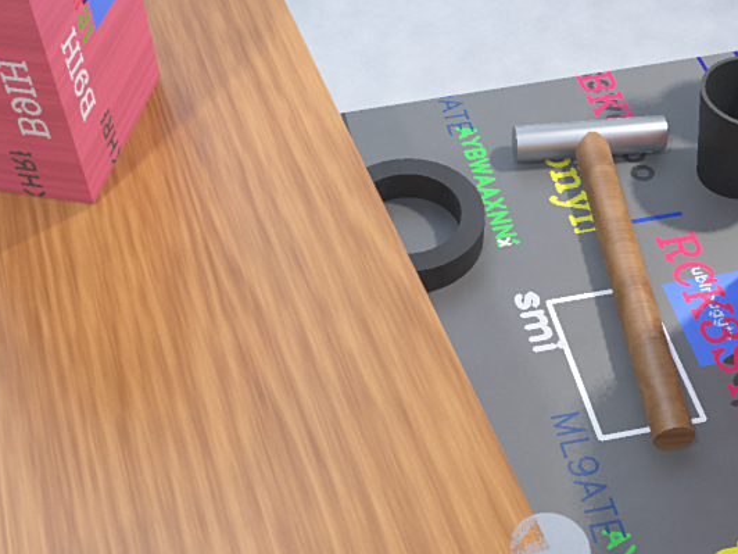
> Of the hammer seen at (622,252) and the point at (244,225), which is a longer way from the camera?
The hammer seen at (622,252).
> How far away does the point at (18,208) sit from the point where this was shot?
400 millimeters.
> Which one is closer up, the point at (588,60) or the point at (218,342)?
The point at (218,342).
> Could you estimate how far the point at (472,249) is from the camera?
765 millimeters.
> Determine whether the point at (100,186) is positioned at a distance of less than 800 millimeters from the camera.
Yes.
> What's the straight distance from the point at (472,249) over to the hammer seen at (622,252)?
99 millimeters.
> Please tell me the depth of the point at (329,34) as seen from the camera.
1939 millimeters.
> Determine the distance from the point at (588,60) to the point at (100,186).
1569 millimeters.
